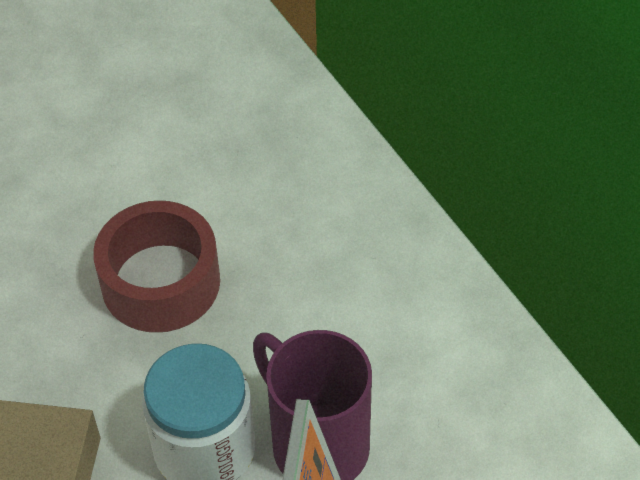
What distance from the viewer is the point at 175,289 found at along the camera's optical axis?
1.110 metres

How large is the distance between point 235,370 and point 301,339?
0.053m

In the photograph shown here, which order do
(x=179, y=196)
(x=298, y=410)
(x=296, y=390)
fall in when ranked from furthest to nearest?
1. (x=179, y=196)
2. (x=296, y=390)
3. (x=298, y=410)

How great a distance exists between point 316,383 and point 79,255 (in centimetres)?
25.5

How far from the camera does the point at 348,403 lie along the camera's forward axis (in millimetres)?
1080

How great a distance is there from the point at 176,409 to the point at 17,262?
27.1 cm

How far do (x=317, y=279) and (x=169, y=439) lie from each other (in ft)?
0.763

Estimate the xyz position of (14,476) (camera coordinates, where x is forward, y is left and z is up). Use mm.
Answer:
(1017, 223, -172)

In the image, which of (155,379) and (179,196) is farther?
(179,196)

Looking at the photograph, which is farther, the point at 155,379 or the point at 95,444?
the point at 95,444

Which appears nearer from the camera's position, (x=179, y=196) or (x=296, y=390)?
(x=296, y=390)

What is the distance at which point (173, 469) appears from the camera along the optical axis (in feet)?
3.386

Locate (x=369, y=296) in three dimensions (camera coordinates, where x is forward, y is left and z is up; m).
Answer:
(1.161, -0.041, -0.047)

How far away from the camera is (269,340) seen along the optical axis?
1.026 meters

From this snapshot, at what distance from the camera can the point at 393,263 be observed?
118.1 cm

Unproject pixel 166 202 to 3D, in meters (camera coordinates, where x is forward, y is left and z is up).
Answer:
(1.162, 0.128, 0.031)

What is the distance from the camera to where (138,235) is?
1.174 meters

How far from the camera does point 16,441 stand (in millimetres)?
1034

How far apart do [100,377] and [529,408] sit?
1.122 ft

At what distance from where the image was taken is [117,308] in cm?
113.3

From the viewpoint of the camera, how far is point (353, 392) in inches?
41.72

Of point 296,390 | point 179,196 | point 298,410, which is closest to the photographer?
point 298,410

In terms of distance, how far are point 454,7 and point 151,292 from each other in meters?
0.585
